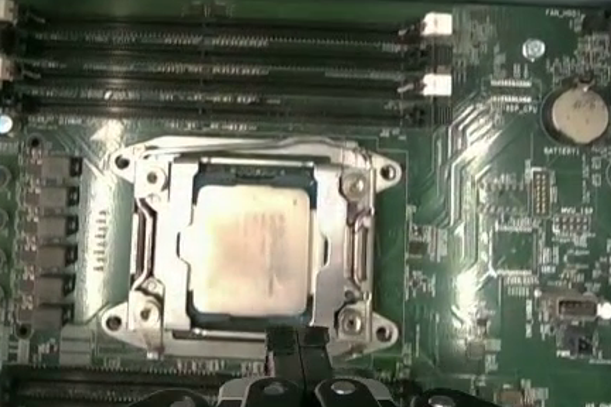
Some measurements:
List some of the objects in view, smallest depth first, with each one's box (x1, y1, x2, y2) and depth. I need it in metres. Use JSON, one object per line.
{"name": "black RAM slot", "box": [20, 96, 451, 127], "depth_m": 0.189}
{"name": "metal CPU socket bracket", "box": [100, 136, 403, 359], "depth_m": 0.189}
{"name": "black RAM slot", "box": [37, 72, 420, 102], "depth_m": 0.198}
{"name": "black RAM slot", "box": [21, 42, 431, 71], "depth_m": 0.200}
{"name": "black RAM slot", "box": [28, 14, 420, 41], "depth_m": 0.201}

